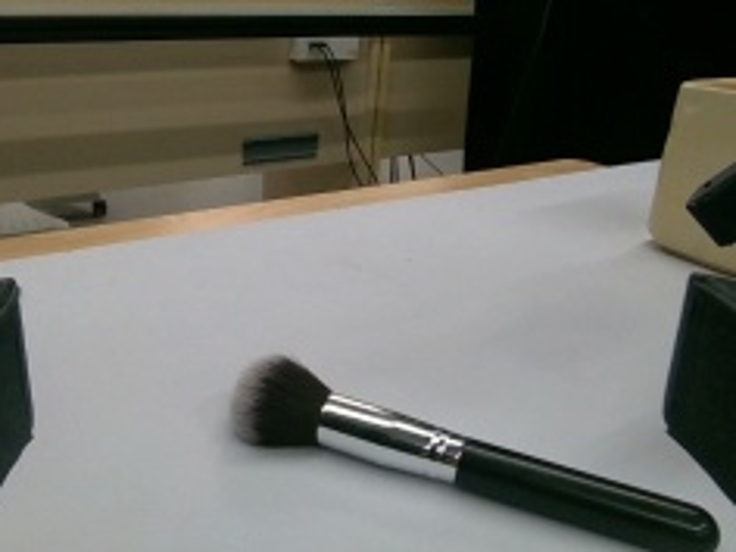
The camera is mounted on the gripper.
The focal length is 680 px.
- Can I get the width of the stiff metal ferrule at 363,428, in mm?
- About 19 mm
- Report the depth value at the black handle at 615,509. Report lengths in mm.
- About 213 mm
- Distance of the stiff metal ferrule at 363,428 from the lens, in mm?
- About 245 mm
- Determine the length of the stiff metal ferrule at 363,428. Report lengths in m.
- About 0.049 m
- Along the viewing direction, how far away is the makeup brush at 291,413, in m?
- About 0.250 m
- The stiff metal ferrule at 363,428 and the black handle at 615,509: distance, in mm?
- About 84 mm
